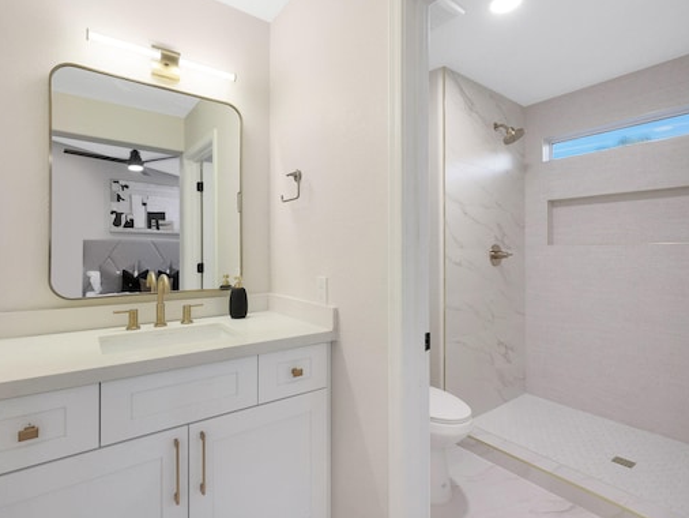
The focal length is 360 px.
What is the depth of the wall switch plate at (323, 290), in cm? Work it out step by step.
Edge pixels: (322, 275), (323, 304)
True size: about 12.5 cm
Size in the image = sqrt((323 - 322)^2 + (304 - 275)^2) = 29 px
Distance = focal length * true size / size in the image = 360 * 12.5 / 29 = 155.2 cm
